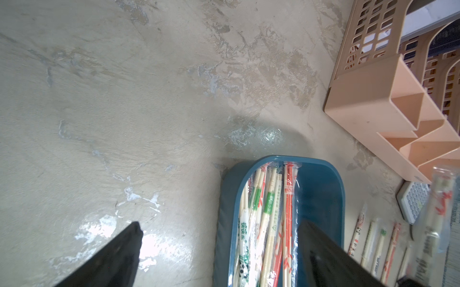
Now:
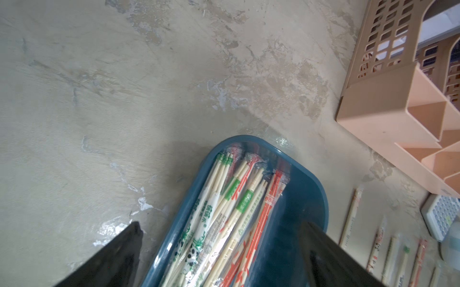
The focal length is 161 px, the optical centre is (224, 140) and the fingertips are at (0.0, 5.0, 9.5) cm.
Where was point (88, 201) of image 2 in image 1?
[68, 192]
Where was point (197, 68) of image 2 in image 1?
[187, 52]
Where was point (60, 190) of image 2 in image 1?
[34, 180]
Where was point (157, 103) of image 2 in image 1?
[143, 87]
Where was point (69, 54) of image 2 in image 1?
[41, 28]
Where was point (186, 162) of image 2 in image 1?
[176, 150]
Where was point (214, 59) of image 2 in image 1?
[204, 44]
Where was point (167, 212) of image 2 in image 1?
[156, 202]
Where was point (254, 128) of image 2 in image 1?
[245, 117]
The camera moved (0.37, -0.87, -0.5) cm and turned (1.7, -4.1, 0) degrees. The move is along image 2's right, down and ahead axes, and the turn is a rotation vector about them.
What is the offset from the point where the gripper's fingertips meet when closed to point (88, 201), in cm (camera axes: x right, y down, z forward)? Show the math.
Match in image 1: (68, 192)
Lens distortion: small
Corrected for the turn = (68, 192) rotated by (-1.7, 4.1, 0) degrees = (88, 194)
Parallax in y = 194 − 201 = -7 px, too small to triangulate
Depth ≈ 17.0 cm
Right of the camera ≈ -14.4 cm
Down from the camera ≈ 6.1 cm
From the fingertips = (right, down, depth) − fingertips = (-14.4, 6.1, 17.0) − (0.0, 5.0, 9.5) = (-14.4, 1.1, 7.5) cm
Would the fingertips close on that exact spot? no
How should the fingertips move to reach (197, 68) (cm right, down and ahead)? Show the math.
Match in image 1: (187, 52)
Lens distortion: small
Corrected for the turn = (187, 52) rotated by (-1.7, 4.1, 0) degrees = (199, 59)
Parallax in y = 59 − 68 = -9 px, too small to triangulate
Depth ≈ 21.7 cm
Right of the camera ≈ -3.6 cm
Down from the camera ≈ -9.0 cm
From the fingertips = (right, down, depth) − fingertips = (-3.6, -9.0, 21.7) − (0.0, 5.0, 9.5) = (-3.6, -14.0, 12.2) cm
Would the fingertips close on that exact spot? no
